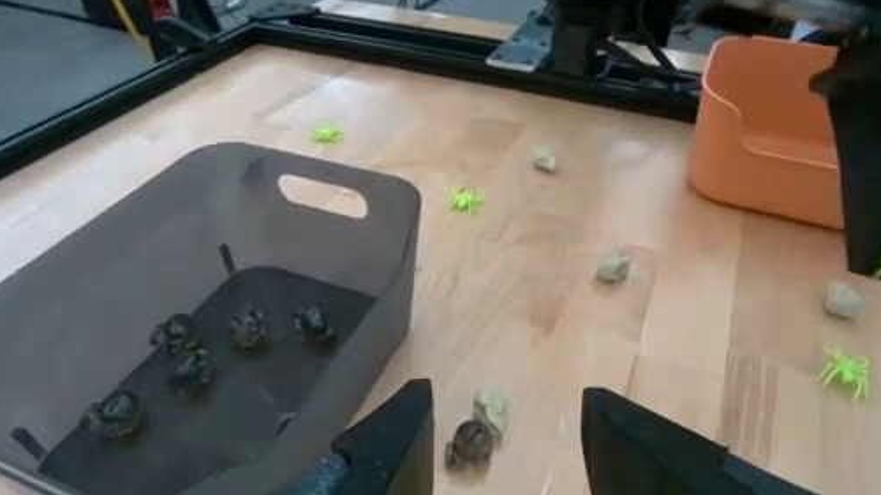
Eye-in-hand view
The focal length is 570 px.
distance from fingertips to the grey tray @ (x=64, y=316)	239mm
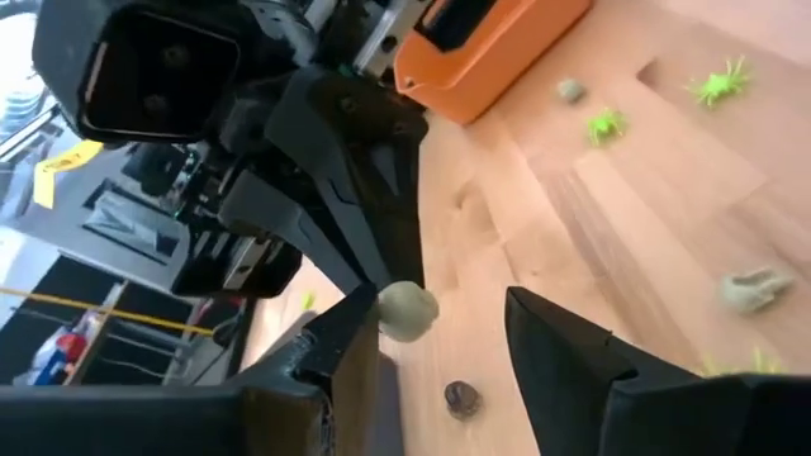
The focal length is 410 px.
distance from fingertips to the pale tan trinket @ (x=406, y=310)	14mm
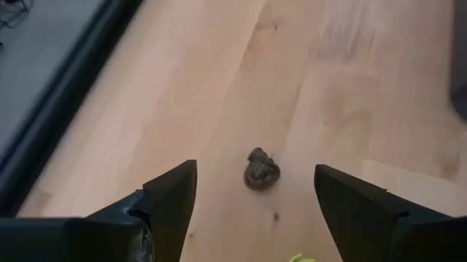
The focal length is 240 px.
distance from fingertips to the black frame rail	164mm
